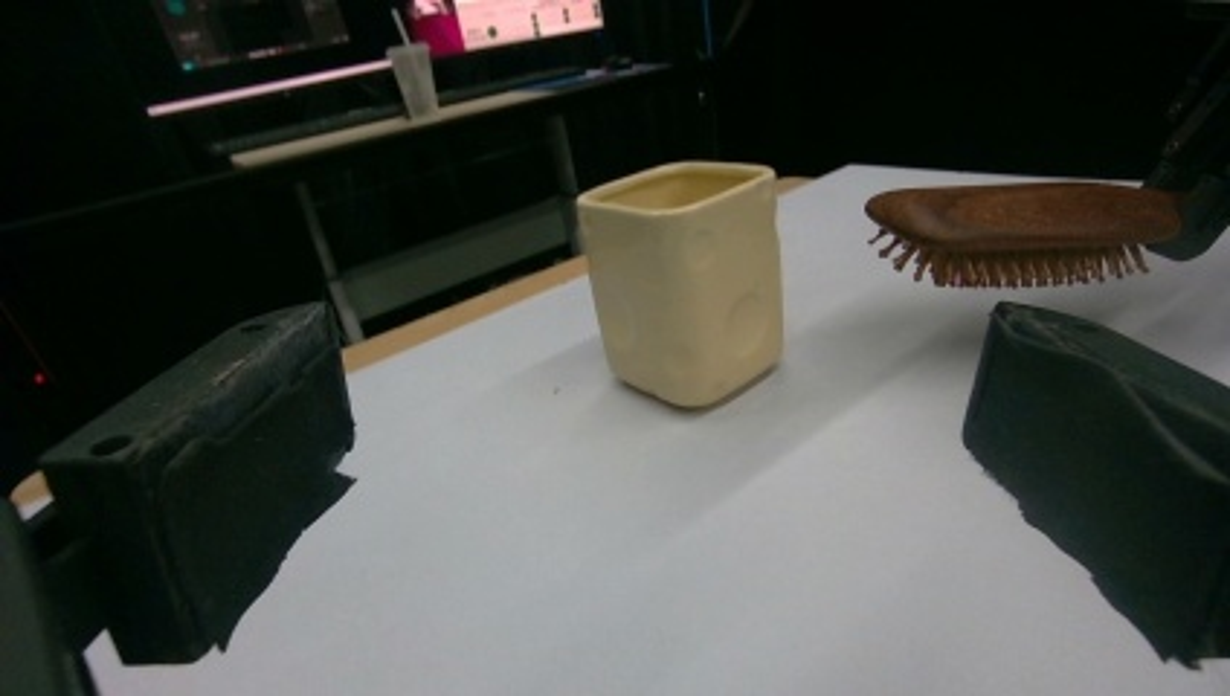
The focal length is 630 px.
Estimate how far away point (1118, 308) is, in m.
0.356
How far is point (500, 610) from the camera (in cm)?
23.6
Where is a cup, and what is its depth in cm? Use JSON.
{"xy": [680, 245], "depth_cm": 28.4}
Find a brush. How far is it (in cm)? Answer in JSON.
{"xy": [1057, 233], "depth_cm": 29.4}
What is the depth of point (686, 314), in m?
0.300
